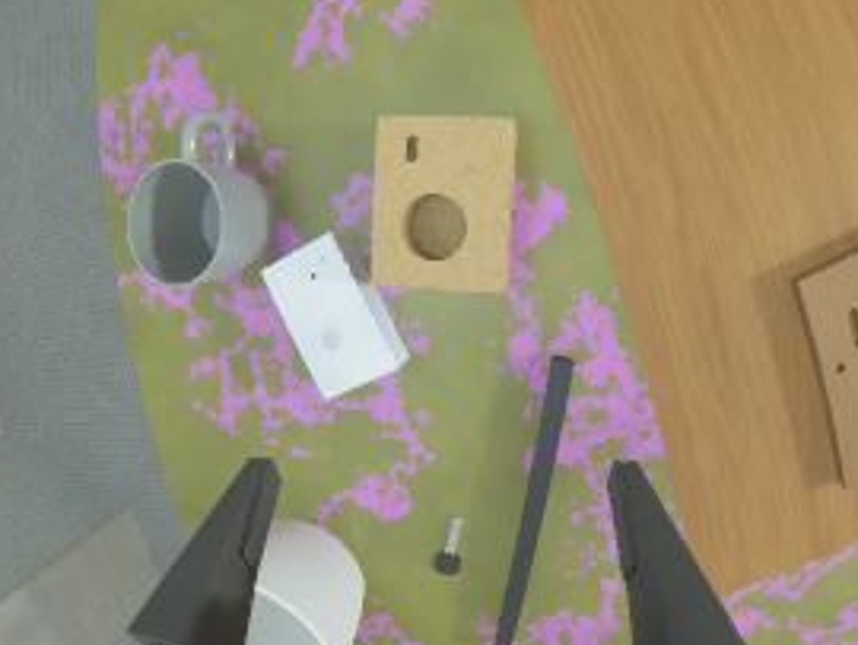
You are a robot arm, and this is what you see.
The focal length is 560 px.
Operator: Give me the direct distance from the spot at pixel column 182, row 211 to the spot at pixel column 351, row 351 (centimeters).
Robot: 15 centimeters
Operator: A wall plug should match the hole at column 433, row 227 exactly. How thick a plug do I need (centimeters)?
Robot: 4 centimeters
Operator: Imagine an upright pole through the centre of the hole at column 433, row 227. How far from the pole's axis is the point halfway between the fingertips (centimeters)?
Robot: 7 centimeters
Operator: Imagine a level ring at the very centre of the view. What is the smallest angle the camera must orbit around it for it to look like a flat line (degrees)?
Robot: 73 deg
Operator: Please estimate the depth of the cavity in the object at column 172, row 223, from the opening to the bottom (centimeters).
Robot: 7 centimeters
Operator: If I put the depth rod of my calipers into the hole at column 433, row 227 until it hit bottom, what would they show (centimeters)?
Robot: 3 centimeters
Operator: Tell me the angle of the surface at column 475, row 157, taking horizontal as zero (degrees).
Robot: 0 deg
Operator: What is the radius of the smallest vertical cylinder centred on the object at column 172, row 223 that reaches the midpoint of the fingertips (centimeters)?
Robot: 19 centimeters
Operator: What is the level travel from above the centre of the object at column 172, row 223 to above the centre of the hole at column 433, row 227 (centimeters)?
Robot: 15 centimeters
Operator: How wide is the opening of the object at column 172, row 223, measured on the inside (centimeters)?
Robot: 7 centimeters
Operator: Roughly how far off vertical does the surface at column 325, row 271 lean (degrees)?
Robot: 89 deg
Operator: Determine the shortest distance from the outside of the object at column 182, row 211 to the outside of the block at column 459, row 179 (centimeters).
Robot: 8 centimeters
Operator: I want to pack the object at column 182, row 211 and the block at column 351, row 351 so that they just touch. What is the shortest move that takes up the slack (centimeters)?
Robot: 1 centimeter
